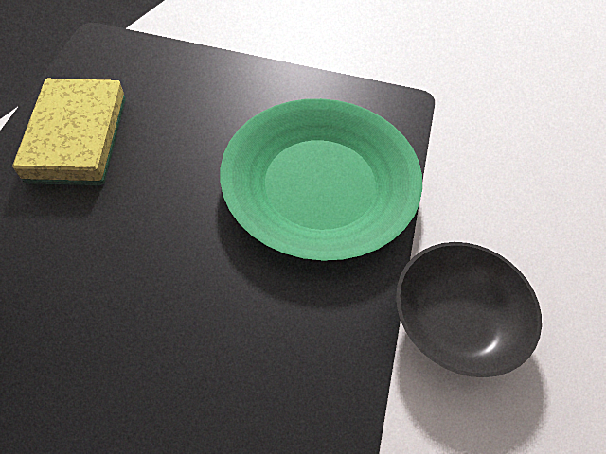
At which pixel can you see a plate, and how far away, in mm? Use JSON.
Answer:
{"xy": [321, 179], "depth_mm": 456}

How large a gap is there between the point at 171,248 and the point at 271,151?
0.413 feet

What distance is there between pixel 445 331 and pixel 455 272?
0.049m

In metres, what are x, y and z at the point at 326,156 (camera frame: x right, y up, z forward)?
(0.021, 0.065, 0.470)

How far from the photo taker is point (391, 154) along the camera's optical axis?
1.517 feet

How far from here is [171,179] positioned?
45.4cm

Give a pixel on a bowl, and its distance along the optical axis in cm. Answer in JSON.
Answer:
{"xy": [469, 309], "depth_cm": 39.6}

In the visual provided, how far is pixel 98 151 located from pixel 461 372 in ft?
1.105

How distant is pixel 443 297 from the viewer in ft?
1.314

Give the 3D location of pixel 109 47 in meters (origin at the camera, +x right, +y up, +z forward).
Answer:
(-0.204, 0.189, 0.541)

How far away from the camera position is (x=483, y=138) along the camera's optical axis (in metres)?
0.497

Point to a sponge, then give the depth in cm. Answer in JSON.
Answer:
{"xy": [71, 132], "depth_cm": 44.6}

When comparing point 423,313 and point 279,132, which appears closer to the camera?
point 423,313

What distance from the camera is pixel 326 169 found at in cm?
46.2

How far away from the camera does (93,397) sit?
0.354 m

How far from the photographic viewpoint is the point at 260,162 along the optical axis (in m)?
0.459

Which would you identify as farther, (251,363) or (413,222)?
(413,222)

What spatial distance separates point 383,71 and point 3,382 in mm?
440

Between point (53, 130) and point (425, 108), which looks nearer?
point (53, 130)

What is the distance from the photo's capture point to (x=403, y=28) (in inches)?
22.80
